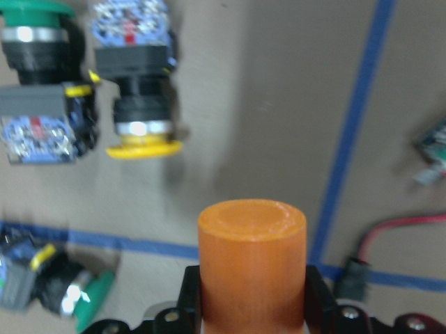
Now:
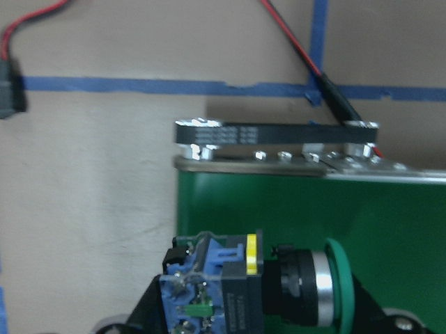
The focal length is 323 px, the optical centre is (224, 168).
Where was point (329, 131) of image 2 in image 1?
out of view
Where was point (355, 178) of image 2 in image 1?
out of view
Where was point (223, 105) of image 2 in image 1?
out of view
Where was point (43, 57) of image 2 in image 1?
[393, 255]
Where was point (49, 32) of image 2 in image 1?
[408, 234]
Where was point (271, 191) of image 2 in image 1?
out of view
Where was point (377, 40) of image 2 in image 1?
out of view
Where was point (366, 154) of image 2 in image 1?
out of view
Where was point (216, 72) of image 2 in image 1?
out of view
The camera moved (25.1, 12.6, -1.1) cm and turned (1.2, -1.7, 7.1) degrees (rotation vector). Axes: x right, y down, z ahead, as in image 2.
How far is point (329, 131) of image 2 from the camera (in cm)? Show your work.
Same point in image 1: out of view, so can't triangulate
Depth by eye ≈ 18.9 cm
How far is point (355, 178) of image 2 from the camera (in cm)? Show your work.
Same point in image 1: out of view, so can't triangulate
Depth by eye ≈ 16.9 cm
